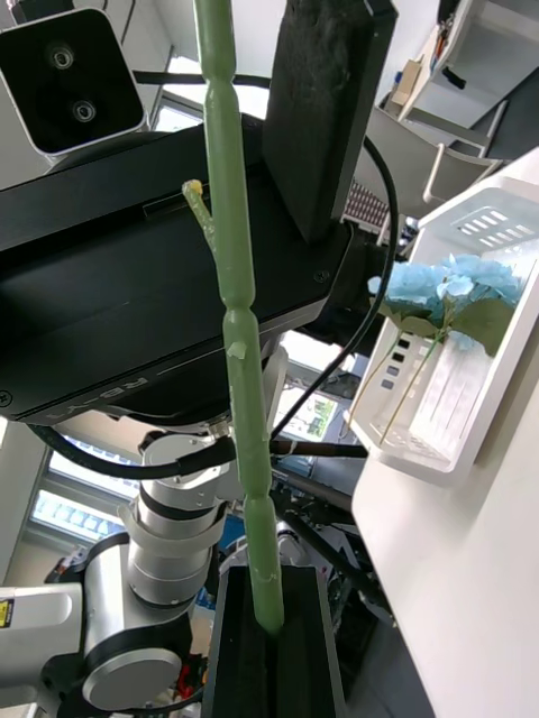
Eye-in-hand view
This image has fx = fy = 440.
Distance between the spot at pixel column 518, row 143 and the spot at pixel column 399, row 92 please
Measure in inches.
roughly 33.6 in
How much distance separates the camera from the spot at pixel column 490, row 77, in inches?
roughly 128.0 in
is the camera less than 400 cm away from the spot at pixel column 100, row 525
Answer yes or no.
no
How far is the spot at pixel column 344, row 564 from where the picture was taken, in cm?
roughly 130.9 cm
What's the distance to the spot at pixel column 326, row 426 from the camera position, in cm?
roughly 494.8 cm
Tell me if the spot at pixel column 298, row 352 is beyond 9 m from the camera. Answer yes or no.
no
